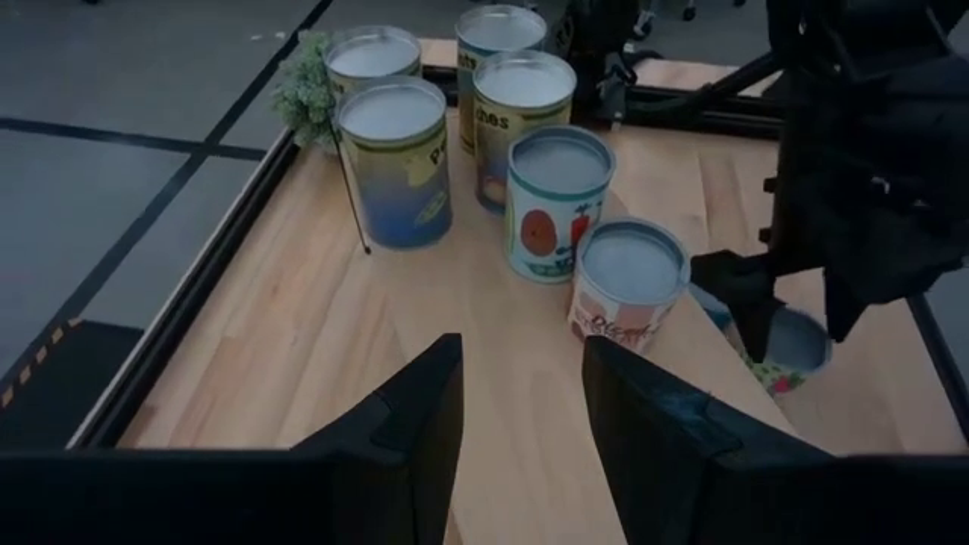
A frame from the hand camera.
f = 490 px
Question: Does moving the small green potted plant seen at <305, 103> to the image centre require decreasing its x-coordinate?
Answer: no

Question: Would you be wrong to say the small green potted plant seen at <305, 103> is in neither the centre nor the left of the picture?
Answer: yes

